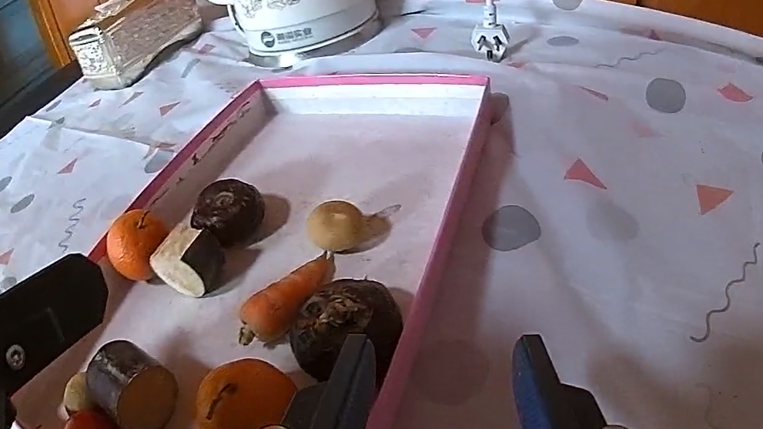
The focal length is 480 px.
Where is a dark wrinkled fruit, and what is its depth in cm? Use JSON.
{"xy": [343, 310], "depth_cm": 17.2}
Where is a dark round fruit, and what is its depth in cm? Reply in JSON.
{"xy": [228, 209], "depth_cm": 23.1}
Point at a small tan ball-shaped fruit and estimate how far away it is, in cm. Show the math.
Location: (335, 222)
Opposite edges: (306, 226), (365, 226)
Span in pixels = 365 − 306 = 59 px
Actual span ≈ 2.9 cm
Depth = focal length × actual span / span in pixels = 480 × 2.9 / 59 = 23.6 cm
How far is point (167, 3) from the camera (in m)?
0.51
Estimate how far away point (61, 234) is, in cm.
27.8
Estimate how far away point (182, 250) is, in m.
0.20
